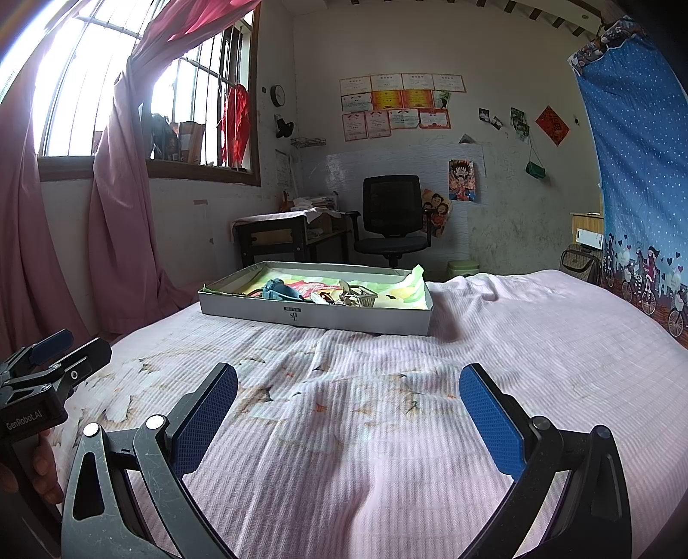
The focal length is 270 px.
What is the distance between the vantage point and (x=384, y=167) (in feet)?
6.860

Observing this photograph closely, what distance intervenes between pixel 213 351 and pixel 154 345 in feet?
0.309

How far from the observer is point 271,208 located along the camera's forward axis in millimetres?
1681

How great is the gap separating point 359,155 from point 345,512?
2379mm

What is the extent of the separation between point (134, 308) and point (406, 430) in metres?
0.752

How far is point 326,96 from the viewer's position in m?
1.980

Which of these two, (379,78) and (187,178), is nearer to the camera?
(187,178)

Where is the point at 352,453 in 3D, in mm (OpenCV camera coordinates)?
(4, 103, 144)

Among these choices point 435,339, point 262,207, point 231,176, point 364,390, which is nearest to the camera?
point 364,390

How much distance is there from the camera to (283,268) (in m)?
0.598

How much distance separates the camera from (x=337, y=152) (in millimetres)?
2120

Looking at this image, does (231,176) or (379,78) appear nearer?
(231,176)

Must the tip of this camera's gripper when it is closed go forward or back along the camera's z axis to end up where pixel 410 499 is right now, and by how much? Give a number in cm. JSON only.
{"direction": "back", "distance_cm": 2.0}

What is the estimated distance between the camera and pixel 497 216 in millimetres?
2004

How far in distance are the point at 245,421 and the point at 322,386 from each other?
7.2cm

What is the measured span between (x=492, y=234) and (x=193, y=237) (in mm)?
2244

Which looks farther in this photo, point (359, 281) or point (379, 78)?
point (379, 78)

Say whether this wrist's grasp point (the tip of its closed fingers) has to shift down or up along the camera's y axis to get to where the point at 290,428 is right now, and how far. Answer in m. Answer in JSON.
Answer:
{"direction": "down", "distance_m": 0.055}

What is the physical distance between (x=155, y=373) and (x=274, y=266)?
422 millimetres

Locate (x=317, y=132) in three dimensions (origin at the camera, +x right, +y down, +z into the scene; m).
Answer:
(-0.263, -1.432, 2.096)

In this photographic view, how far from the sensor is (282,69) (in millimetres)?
1671

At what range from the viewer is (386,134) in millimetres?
2004

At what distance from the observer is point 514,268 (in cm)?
208.8

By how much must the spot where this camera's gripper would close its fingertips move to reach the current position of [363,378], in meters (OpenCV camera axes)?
(0.014, 0.040, 0.090)

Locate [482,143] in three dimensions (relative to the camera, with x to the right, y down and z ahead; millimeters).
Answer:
(1205, -1292, 1844)

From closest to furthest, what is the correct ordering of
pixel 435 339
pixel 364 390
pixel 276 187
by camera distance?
pixel 364 390, pixel 435 339, pixel 276 187

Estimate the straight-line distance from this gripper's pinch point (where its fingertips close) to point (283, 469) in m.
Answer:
0.075
